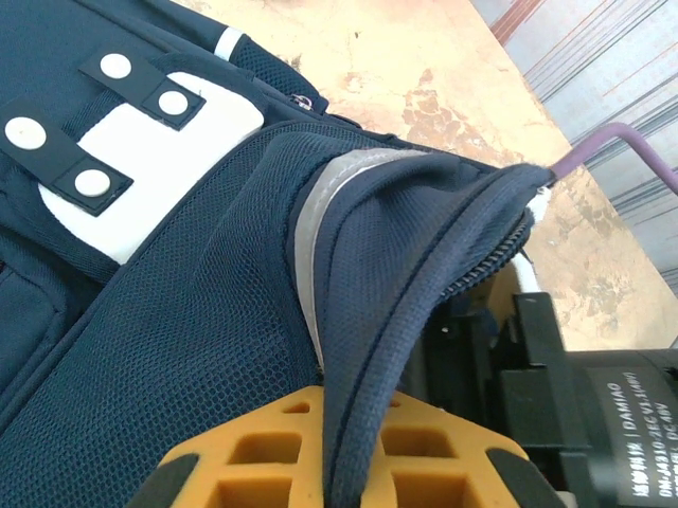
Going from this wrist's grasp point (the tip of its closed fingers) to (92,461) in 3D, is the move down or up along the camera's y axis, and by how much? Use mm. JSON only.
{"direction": "down", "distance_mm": 25}

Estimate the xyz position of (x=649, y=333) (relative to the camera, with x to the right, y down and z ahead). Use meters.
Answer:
(0.344, 0.087, 0.449)

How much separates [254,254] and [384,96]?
33.8 cm

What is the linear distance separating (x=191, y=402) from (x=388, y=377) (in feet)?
0.25

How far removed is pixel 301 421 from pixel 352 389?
1.6 centimetres

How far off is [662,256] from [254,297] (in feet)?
2.08

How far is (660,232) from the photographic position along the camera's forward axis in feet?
1.79

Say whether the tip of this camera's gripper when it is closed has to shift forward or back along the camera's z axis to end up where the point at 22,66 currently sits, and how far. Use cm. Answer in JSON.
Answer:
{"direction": "forward", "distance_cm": 10.1}

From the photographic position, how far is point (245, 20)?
0.38 metres

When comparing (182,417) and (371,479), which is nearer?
(371,479)

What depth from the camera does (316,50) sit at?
1.324 ft

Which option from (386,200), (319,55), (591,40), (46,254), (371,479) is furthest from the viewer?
(591,40)

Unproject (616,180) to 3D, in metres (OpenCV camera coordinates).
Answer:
(0.384, -0.101, 0.563)

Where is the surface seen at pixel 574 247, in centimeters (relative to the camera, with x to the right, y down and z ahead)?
(26.2, -0.7, 45.1)

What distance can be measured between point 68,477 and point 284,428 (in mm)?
87

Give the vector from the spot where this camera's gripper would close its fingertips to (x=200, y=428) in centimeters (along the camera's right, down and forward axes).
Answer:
(-3.9, 1.3, 2.0)

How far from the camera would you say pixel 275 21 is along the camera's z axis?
39.6cm

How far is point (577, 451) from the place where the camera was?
104 mm

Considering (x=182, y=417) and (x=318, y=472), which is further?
(x=182, y=417)

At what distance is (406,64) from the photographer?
1.477 feet

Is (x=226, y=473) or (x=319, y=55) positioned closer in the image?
(x=226, y=473)

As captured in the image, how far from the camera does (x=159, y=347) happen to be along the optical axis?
0.422ft

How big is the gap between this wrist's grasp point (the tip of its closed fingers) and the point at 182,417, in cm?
5.1

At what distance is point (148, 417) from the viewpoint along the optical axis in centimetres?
11.8

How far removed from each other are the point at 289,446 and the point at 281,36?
1.321ft

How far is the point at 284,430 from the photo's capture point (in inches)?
2.79

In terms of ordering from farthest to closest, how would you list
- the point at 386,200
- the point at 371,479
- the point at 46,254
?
the point at 46,254 > the point at 386,200 > the point at 371,479
